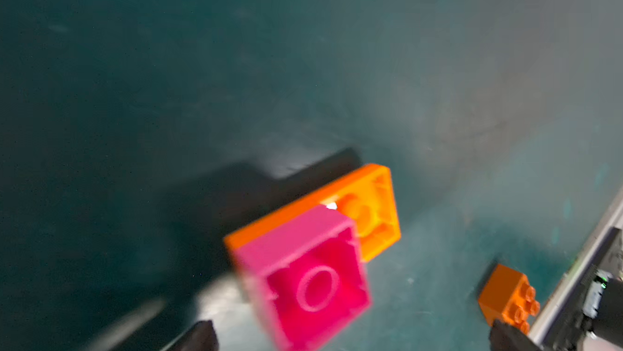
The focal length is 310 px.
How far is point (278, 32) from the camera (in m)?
0.101
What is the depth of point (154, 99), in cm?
8.3
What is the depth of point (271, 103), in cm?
10.3
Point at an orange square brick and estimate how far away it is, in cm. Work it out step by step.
Position in the image: (507, 302)
Opposite edges: (484, 288), (536, 314)
Apparent span = √((536 - 484)² + (314 - 288)²) = 58 px
True span ≈ 4.0 cm
Depth = focal length × true span / apparent span = 310 × 4.0 / 58 = 21.4 cm
